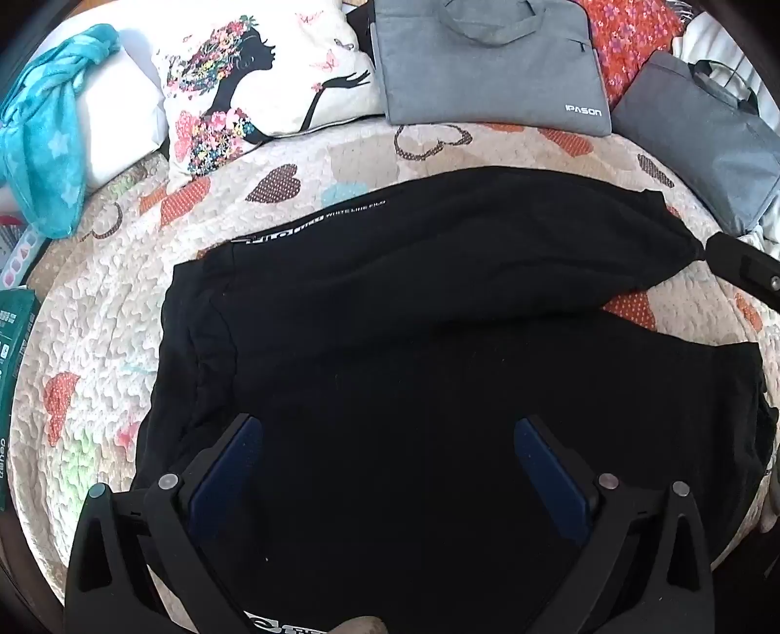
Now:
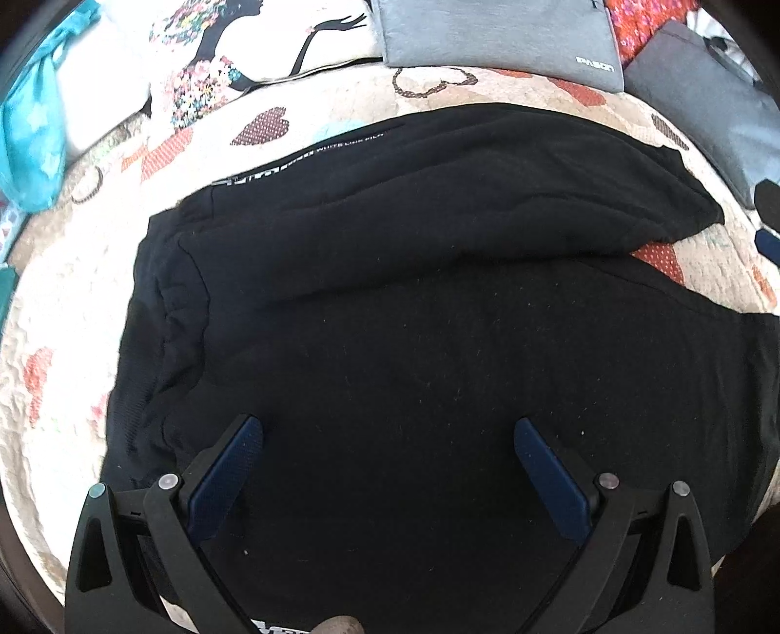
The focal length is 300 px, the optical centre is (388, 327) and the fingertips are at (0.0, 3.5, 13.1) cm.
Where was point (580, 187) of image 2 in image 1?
[559, 249]
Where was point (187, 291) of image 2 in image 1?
[217, 343]
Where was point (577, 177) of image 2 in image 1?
[558, 239]
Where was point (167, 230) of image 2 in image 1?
[195, 283]
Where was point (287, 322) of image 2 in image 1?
[305, 374]
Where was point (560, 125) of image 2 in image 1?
[545, 187]
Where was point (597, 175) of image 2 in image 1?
[576, 235]
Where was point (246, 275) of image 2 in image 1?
[269, 335]
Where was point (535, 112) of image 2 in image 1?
[523, 174]
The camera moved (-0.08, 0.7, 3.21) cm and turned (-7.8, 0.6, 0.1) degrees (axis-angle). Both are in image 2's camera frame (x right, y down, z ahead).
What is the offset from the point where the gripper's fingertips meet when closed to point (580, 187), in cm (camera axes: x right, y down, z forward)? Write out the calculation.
In image 1: (559, 249)
Lens distortion: too large to triangulate
Depth by eye: about 14.1 cm
Right of the camera: about 11.8 cm
Down from the camera: about -8.6 cm
Offset = (right, down, depth) - fingertips = (11.8, -8.6, 14.1) - (0.0, 3.5, 13.1) = (11.8, -12.1, 1.0) cm
Between the fingers? no
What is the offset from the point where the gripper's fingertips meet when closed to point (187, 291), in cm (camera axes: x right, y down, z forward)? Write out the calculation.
In image 1: (217, 343)
Lens distortion: too large to triangulate
Depth by eye: about 14.3 cm
Right of the camera: about -11.5 cm
Down from the camera: about -2.1 cm
Offset = (right, down, depth) - fingertips = (-11.5, -2.1, 14.3) - (0.0, 3.5, 13.1) = (-11.5, -5.6, 1.2) cm
Between the fingers? no
